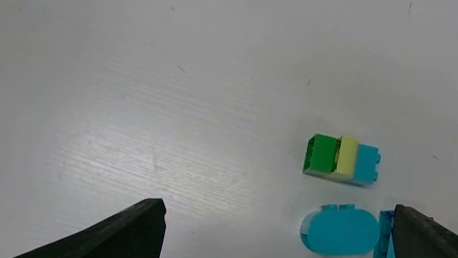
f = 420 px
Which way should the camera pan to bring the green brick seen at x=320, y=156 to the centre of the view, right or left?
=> Right
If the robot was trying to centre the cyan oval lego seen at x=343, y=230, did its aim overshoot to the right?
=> No
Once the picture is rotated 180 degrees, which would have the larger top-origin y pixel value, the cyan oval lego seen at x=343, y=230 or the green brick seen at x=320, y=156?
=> The green brick
